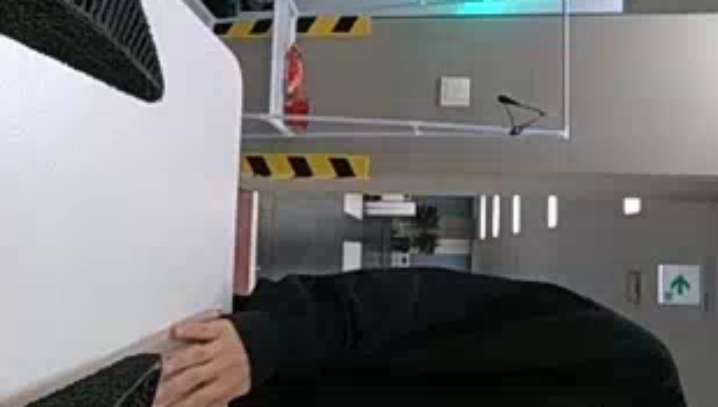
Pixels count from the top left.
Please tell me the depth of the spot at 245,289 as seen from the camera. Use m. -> 3.045 meters.
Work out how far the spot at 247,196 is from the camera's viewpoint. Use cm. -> 308.8 centimeters.
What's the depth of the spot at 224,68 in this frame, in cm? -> 60.0 centimeters.
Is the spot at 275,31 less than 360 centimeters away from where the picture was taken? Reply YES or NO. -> YES.
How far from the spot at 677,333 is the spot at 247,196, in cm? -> 290.3 centimeters.
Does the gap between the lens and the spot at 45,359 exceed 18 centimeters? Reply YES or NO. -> YES.
